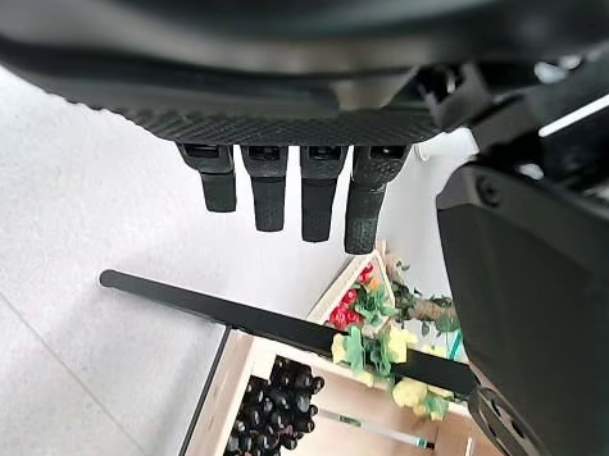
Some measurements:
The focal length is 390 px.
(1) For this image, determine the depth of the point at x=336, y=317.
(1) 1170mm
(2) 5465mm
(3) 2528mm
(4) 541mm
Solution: (1) 1170mm
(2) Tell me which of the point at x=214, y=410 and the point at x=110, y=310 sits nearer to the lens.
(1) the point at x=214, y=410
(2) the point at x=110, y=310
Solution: (1) the point at x=214, y=410
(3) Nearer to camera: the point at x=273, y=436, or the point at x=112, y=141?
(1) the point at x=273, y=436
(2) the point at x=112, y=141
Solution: (1) the point at x=273, y=436
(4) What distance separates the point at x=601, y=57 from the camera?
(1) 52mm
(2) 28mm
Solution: (1) 52mm
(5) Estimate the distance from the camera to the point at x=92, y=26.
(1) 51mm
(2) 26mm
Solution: (1) 51mm
